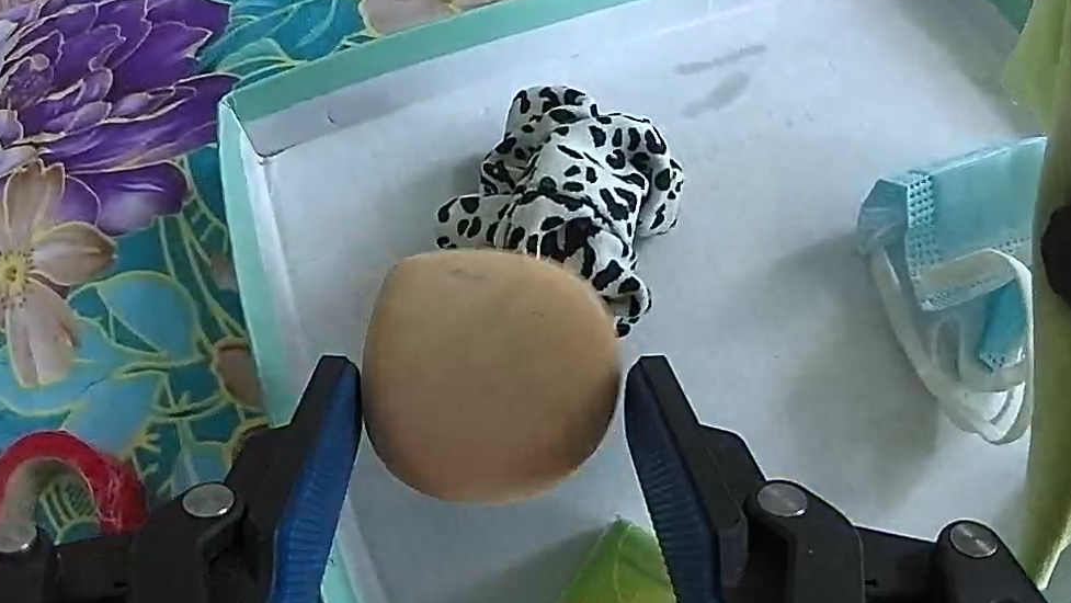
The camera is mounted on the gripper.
**Suppose a coordinate system puts the leopard-print scrunchie at a higher x than the red tape roll. Toward which image side, left or right, does x increase?**
right

**If a level laser beam moves upward across the image from its bottom, which of the leopard-print scrunchie or the tan sponge puff does it cross first?**
the tan sponge puff

**If the box drawn around the red tape roll is expanded until it covers the leopard-print scrunchie too, which vertical edge of the box stays where it was, the left or right one?**
left

